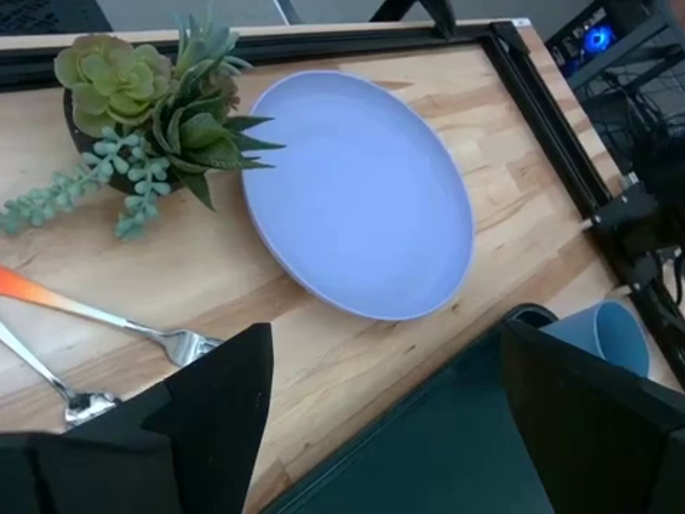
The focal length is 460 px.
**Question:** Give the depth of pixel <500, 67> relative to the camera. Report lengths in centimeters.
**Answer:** 69.4

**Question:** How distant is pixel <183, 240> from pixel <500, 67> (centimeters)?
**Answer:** 56.5

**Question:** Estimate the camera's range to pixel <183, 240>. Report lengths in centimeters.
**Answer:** 35.2

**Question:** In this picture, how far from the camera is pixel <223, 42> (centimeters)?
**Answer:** 33.0

